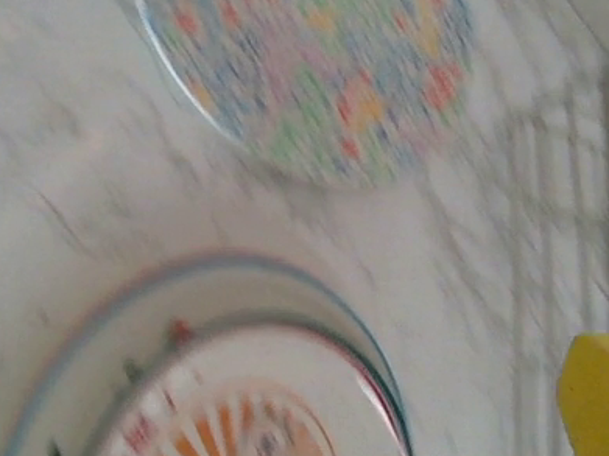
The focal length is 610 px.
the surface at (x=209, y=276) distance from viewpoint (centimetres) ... 29.1
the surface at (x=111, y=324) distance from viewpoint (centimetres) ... 26.1
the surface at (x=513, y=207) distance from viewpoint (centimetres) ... 46.8
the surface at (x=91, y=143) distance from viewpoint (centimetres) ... 29.1
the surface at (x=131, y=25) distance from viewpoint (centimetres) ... 30.9
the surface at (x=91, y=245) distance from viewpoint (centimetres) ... 28.6
